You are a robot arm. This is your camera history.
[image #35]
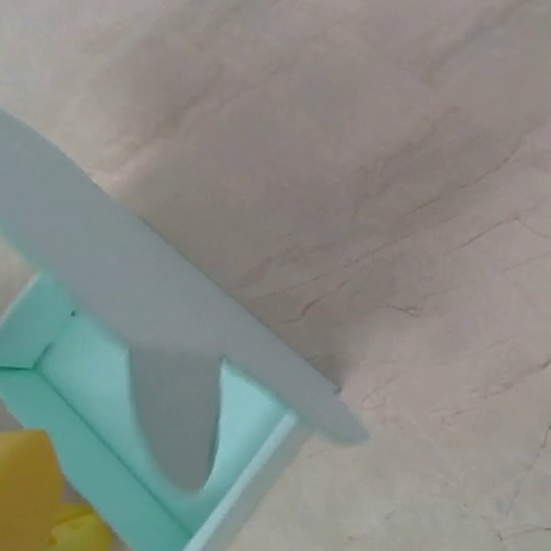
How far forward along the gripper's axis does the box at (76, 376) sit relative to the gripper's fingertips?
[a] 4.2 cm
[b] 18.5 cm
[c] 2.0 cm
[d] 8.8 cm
[b]
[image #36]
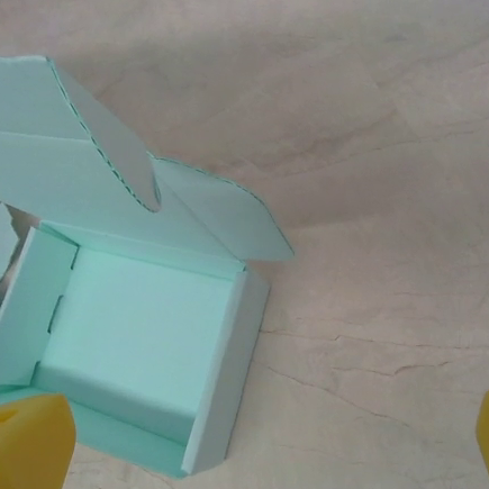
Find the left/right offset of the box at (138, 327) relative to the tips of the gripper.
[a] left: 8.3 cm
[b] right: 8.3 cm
[a]
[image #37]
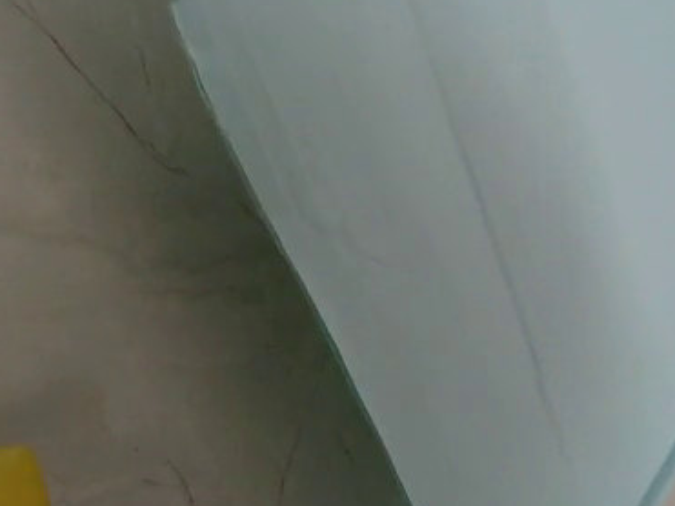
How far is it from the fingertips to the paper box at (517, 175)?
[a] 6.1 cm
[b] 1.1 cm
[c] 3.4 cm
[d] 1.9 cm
[a]
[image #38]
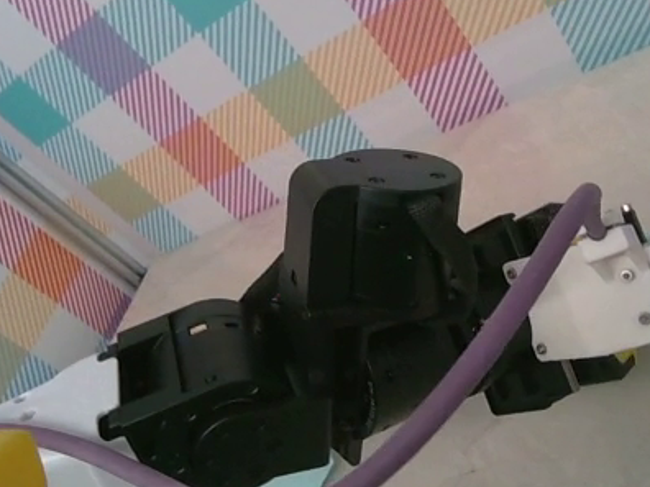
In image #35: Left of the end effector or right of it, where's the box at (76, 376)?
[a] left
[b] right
[a]
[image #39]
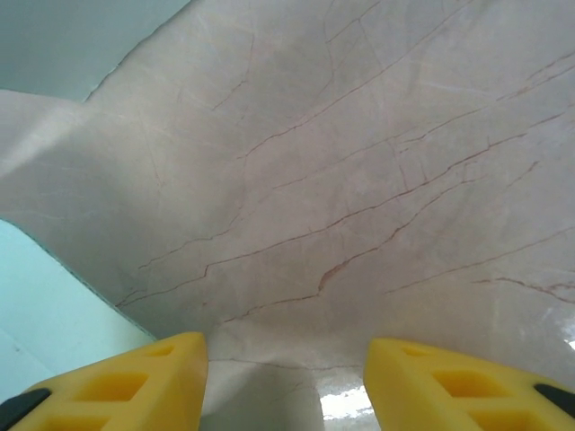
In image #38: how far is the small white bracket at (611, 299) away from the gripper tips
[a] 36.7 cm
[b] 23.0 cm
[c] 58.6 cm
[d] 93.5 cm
[b]
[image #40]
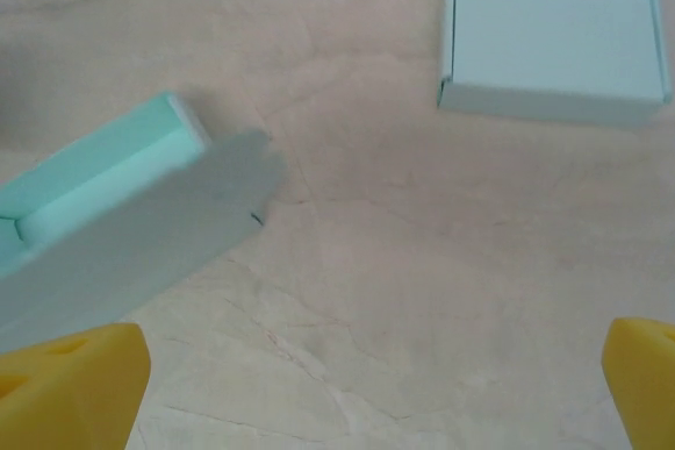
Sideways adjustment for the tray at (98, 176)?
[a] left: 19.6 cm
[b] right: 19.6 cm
[a]
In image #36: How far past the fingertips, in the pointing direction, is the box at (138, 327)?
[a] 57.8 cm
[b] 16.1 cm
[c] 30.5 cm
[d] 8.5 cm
[b]
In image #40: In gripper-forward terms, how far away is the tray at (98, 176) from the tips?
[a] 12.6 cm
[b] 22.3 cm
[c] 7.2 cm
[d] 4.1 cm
[b]
